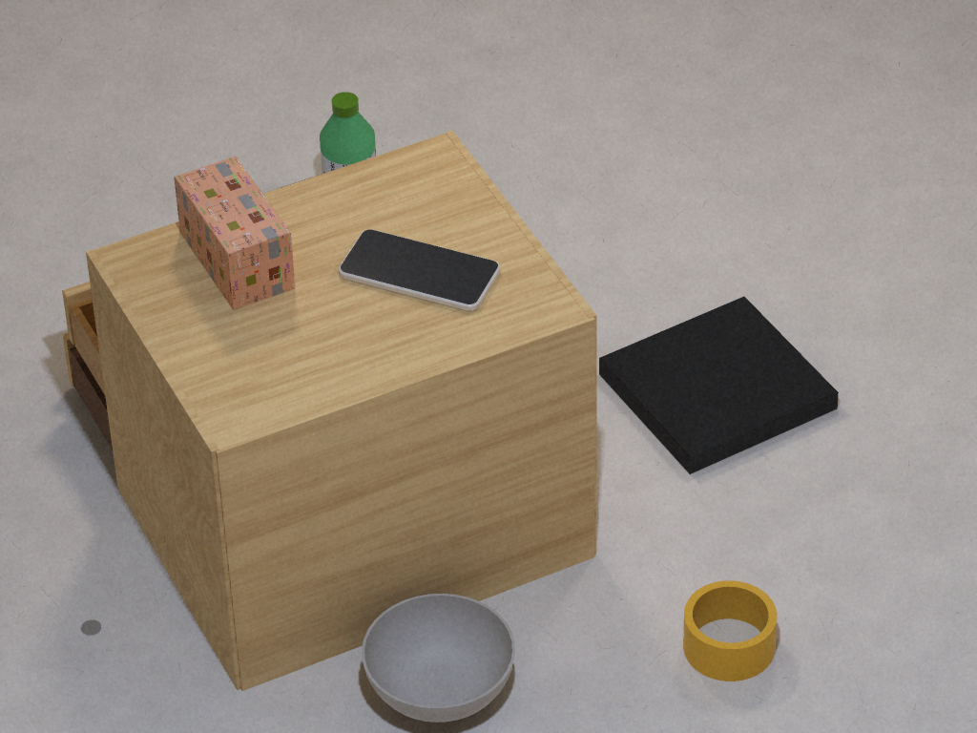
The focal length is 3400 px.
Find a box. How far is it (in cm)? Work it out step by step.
Location: (235, 232)
Edge pixels: (192, 170), (277, 293)
Apparent span = √((277 - 192)² + (293 - 170)²) = 150 px
Physical span ≈ 15.2 cm
Depth = focal length · physical span / apparent span = 3400 · 15.2 / 150 = 344.5 cm
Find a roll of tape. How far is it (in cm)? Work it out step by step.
Location: (730, 607)
Edge pixels: (727, 681), (732, 581)
Apparent span = √((732 - 727)² + (681 - 581)²) = 100 px
Physical span ≈ 10.4 cm
Depth = focal length · physical span / apparent span = 3400 · 10.4 / 100 = 353.6 cm
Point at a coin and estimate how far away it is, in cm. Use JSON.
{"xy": [91, 627], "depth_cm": 346.5}
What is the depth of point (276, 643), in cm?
337.9
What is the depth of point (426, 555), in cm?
340.0
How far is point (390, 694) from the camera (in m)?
3.31
